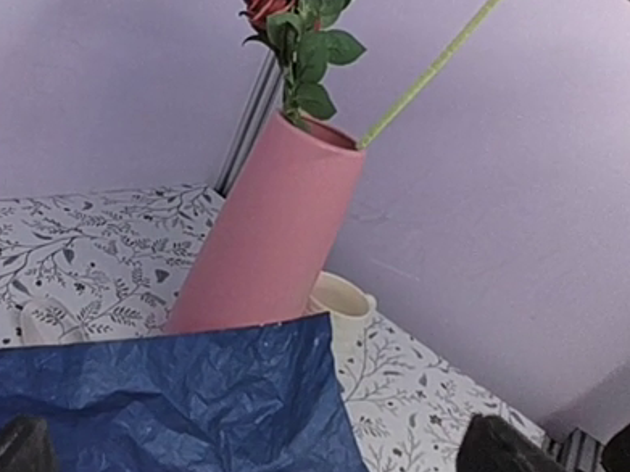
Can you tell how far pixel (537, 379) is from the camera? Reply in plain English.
Pixel (537, 379) appears at a camera distance of 781 millimetres.

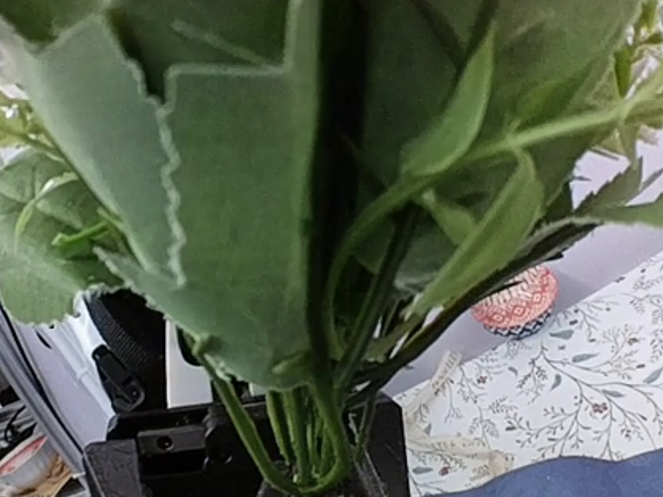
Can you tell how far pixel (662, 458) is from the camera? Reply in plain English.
Pixel (662, 458) appears at a camera distance of 380 millimetres.

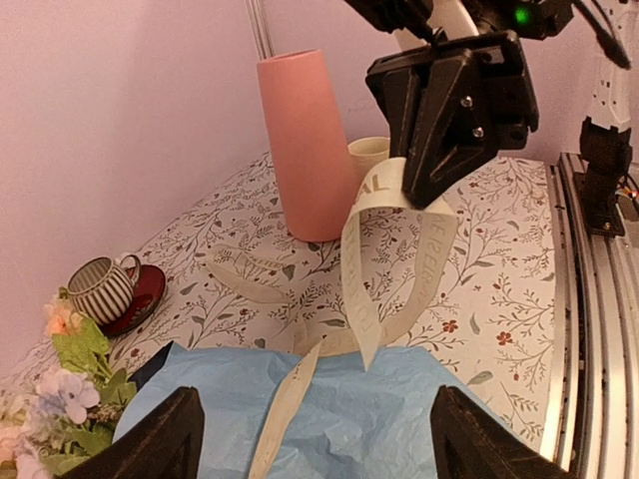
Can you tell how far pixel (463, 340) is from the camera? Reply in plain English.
Pixel (463, 340) appears at a camera distance of 326 millimetres.

